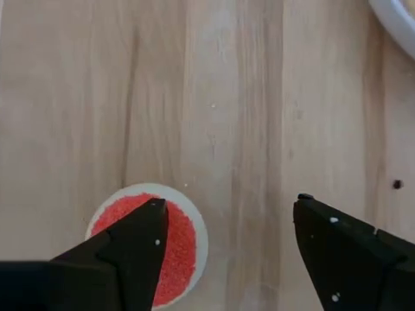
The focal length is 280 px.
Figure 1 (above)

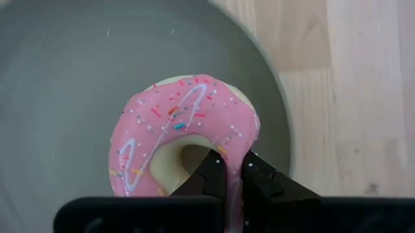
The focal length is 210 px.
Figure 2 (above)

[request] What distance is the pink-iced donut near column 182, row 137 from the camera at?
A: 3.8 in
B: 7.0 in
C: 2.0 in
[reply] A
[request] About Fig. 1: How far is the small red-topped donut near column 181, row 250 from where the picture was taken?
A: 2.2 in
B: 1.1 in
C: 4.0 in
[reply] C
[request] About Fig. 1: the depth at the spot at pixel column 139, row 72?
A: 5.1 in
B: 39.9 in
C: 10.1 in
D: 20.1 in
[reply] A
